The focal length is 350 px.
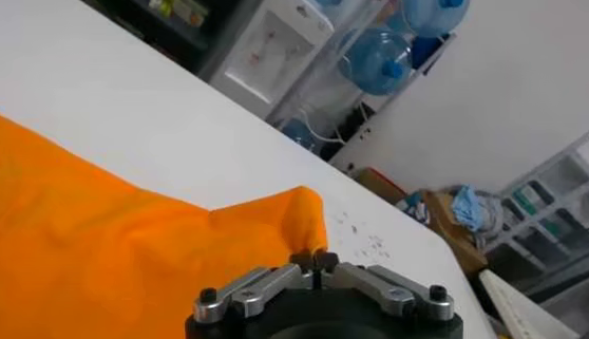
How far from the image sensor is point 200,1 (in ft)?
5.300

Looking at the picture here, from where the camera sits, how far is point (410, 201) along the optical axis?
7.041 feet

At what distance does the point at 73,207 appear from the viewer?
0.839 feet

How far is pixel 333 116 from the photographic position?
6.740 feet

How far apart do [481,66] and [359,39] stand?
840 mm

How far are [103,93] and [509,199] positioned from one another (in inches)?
104.72

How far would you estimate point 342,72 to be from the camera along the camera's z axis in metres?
1.746

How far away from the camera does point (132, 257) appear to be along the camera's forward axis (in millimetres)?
260

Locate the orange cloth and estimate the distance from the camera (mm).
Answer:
(81, 241), 241 mm

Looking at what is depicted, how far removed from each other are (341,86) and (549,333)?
1.519m

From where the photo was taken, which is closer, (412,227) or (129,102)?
(129,102)

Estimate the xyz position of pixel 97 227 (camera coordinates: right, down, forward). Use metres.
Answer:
(-0.146, 0.043, 0.256)

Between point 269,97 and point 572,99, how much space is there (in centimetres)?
181.9

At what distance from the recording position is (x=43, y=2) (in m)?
0.407

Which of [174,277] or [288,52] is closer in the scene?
[174,277]

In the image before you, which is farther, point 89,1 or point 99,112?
point 89,1

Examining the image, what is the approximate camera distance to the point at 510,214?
240.1 cm

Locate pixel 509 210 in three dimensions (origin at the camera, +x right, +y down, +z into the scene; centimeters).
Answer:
(150.6, 28.8, 240.3)
